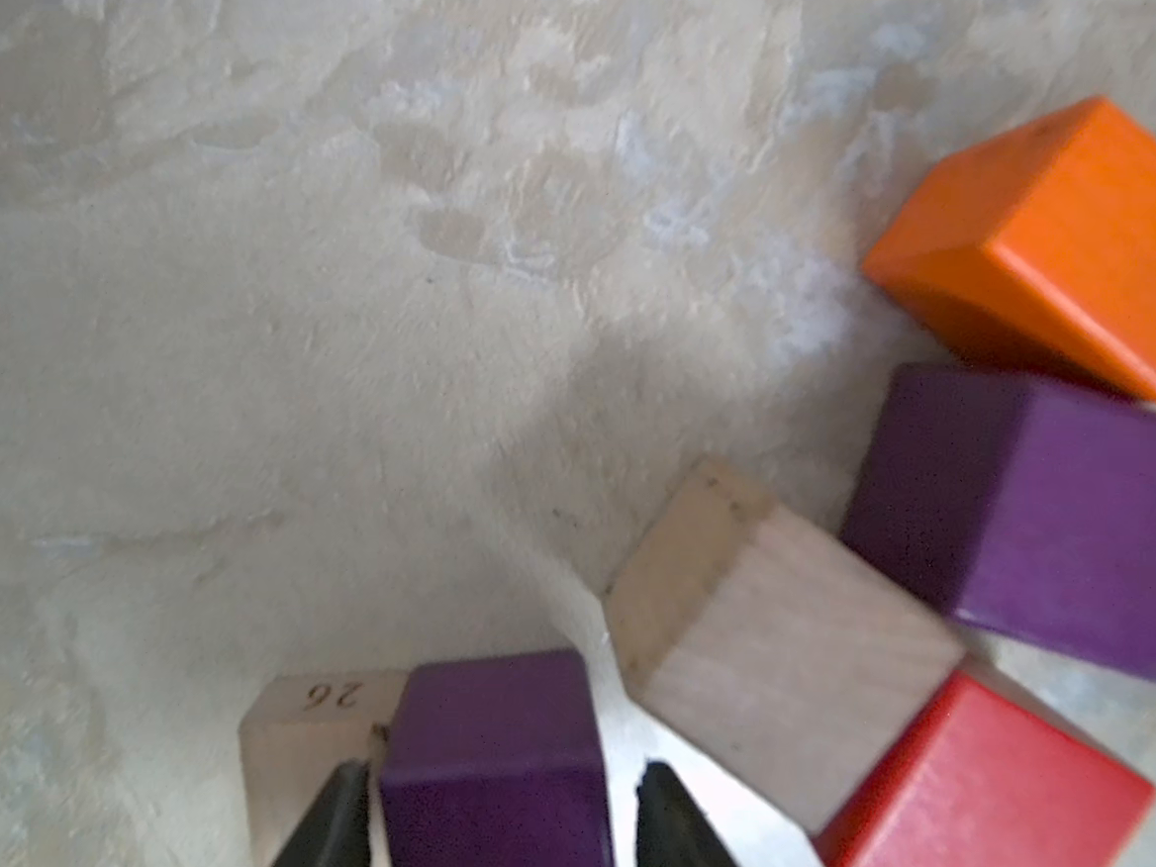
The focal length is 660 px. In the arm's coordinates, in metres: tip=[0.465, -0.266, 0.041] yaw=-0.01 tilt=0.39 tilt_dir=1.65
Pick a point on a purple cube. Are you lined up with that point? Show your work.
Purple cube: pixel (499, 817)
Going straight down, the gripper lands at: (506, 790)
Gap right in the picture: about -0.001 m
Gap up in the picture: about 0.005 m (as if seen from straight overhead; perspective puts the point's pixel below the landing spot)
Picture right, in the arm's axes = (cos(yaw), sin(yaw)) = (cos(-0.01), sin(-0.01)) = (1.000, -0.010)
Picture up, in the arm's axes = (-sin(yaw), cos(yaw)) = (0.010, 1.000)
Move = gap right * picture right + gap up * picture up = -0.001 * (1.000, -0.010) + 0.005 * (0.010, 1.000) = (-0.001, 0.005) m
Target = tip + move = (0.465, -0.266) + (-0.001, 0.005) = (0.464, -0.261) m
Length of the move = sqrt((-0.001)^2 + 0.005^2) = 0.005 m
Lined up (within 0.02 m)? 0.005 < 0.02, so yes
